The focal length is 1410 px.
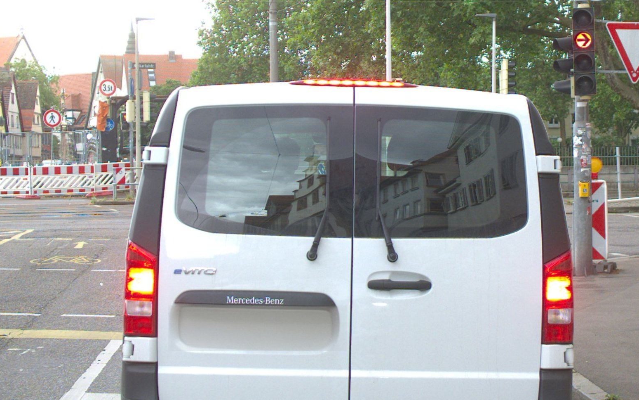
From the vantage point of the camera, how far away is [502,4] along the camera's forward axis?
4163cm

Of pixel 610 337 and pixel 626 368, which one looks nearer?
pixel 626 368

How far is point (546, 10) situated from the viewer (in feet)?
161

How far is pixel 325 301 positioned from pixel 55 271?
12920mm

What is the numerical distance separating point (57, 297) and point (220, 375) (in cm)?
974

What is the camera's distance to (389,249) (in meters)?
5.41

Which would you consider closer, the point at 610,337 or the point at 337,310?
the point at 337,310

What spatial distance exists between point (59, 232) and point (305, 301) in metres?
21.6

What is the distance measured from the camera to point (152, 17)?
40314 millimetres

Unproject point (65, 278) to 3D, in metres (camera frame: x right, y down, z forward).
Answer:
(-3.05, 0.94, 16.98)

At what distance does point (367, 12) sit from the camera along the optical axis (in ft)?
160

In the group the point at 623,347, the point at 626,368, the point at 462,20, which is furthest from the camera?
the point at 462,20

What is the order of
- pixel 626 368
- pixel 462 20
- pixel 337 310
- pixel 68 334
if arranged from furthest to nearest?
pixel 462 20, pixel 68 334, pixel 626 368, pixel 337 310

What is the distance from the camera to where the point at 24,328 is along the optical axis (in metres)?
12.5

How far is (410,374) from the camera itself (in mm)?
5425

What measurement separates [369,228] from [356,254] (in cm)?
11

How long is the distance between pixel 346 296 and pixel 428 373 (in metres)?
0.44

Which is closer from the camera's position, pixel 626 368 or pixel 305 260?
pixel 305 260

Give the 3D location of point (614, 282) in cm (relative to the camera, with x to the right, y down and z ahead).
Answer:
(353, 99, 1689)

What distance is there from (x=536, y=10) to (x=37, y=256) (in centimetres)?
3317

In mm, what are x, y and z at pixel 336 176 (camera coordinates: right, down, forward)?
(64, -88, 5404)

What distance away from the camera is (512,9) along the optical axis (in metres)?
42.2

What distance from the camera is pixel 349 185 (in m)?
5.47
